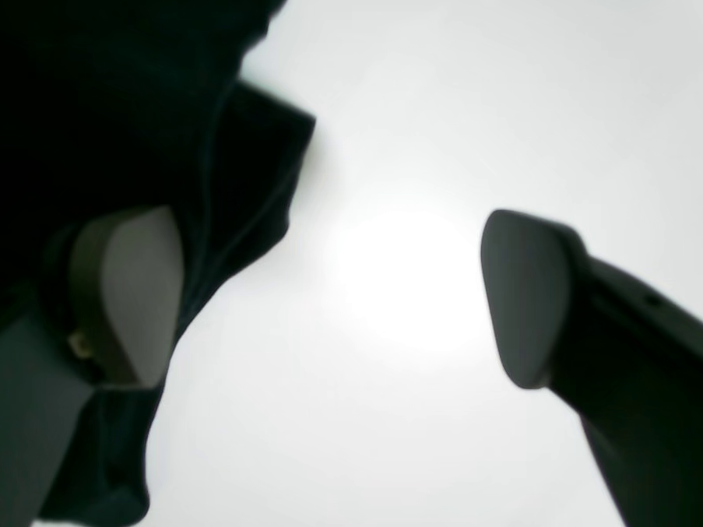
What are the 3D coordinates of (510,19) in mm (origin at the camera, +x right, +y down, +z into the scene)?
(62, -96, 170)

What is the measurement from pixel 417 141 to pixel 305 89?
0.161 ft

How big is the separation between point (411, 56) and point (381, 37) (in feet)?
0.04

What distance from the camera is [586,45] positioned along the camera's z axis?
18.0cm

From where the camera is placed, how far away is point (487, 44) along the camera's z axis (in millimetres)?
170

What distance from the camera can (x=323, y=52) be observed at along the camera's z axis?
0.16m

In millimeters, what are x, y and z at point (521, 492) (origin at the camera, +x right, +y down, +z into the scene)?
(94, 127, 242)

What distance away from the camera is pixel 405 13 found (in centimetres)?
15.9

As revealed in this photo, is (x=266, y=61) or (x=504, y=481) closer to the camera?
(x=266, y=61)

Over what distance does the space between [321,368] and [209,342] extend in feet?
0.17

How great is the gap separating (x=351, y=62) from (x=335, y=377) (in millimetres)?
132

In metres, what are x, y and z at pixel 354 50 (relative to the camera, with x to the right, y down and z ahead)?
(0.001, -0.079, 0.159)

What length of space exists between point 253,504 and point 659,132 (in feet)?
0.84

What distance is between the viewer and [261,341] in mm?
181

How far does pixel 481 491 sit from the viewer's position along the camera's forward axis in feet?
0.77

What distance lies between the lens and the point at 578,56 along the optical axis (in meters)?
0.18

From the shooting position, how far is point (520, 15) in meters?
0.17

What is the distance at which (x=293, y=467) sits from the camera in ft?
0.66

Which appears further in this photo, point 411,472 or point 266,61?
point 411,472

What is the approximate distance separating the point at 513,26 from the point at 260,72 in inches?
4.00
